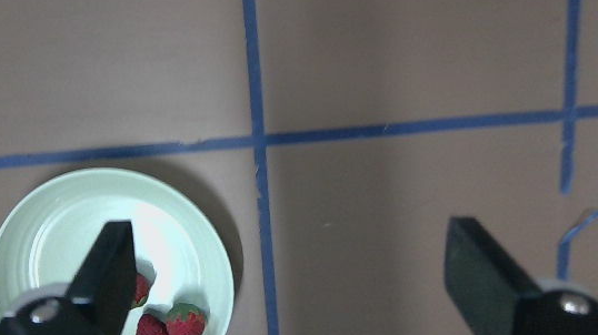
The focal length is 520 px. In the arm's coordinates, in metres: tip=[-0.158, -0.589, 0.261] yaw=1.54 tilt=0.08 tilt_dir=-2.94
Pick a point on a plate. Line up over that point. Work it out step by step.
Plate: pixel (48, 233)
Where the gripper would land: (279, 113)
Offset right in the image: about -0.190 m
Offset up in the image: about -0.096 m
Image right, in the arm's axes = (cos(yaw), sin(yaw)) = (cos(1.54), sin(1.54)) = (0.031, 1.000)
Image up, in the arm's axes = (-sin(yaw), cos(yaw)) = (-1.000, 0.031)
Move = offset right * image right + offset up * image up = -0.190 * (0.031, 1.000) + (-0.096) * (-1.000, 0.031) = (0.090, -0.193) m
Target = tip + move = (-0.158, -0.589) + (0.090, -0.193) = (-0.068, -0.782) m
Distance to move = sqrt(0.090^2 + (-0.193)^2) = 0.213 m
Lined up before moving (within 0.02 m)? 0.213 >= 0.02, so no
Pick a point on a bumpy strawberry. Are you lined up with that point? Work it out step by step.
Bumpy strawberry: pixel (187, 318)
Where the gripper would land: (279, 113)
Offset right in the image: about -0.074 m
Offset up in the image: about -0.158 m
Image right, in the arm's axes = (cos(yaw), sin(yaw)) = (cos(1.54), sin(1.54)) = (0.031, 1.000)
Image up, in the arm's axes = (-sin(yaw), cos(yaw)) = (-1.000, 0.031)
Move = offset right * image right + offset up * image up = -0.074 * (0.031, 1.000) + (-0.158) * (-1.000, 0.031) = (0.156, -0.079) m
Target = tip + move = (-0.158, -0.589) + (0.156, -0.079) = (-0.002, -0.668) m
Distance to move = sqrt(0.156^2 + (-0.079)^2) = 0.175 m
Lined up (within 0.02 m)? 0.175 >= 0.02, so no
